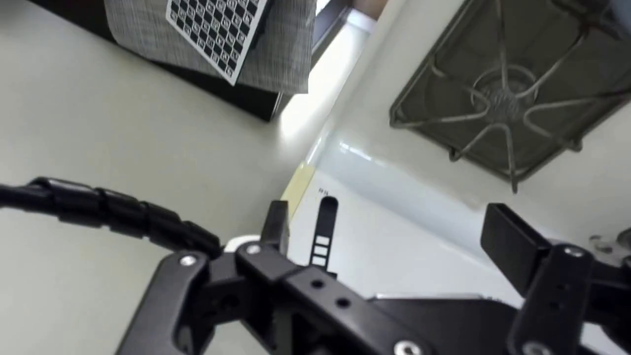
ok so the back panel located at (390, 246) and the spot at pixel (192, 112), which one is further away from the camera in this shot spot at pixel (192, 112)
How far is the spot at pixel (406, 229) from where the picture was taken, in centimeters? 45.1
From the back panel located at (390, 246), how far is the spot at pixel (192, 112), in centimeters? 52.9
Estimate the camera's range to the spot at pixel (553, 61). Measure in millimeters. 399
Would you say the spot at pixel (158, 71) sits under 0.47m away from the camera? Nope
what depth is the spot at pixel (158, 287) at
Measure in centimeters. 9.6
